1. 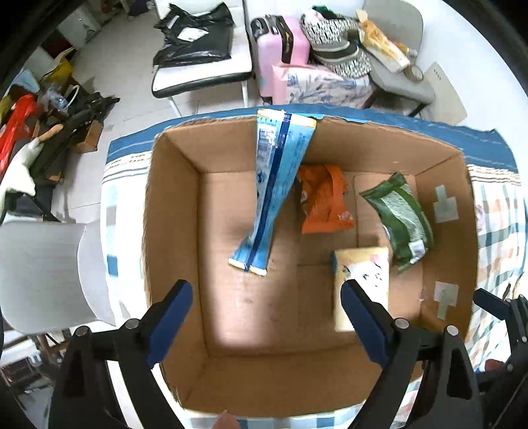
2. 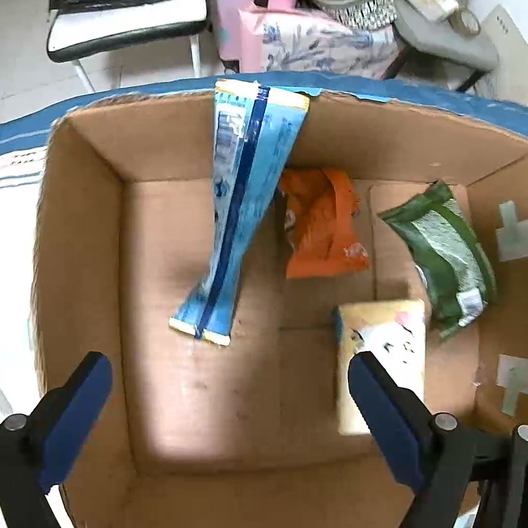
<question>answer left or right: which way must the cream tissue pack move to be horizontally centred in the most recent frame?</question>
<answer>Left</answer>
